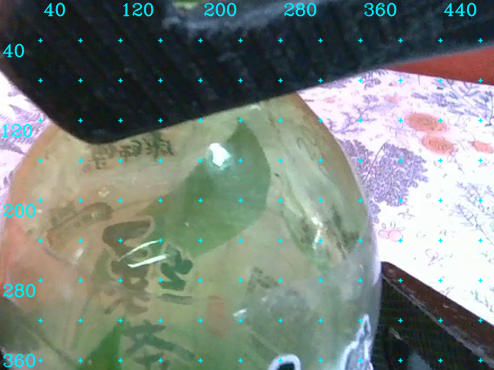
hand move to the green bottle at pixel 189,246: left by 0.1 in, up by 1.2 in and back by 0.9 in
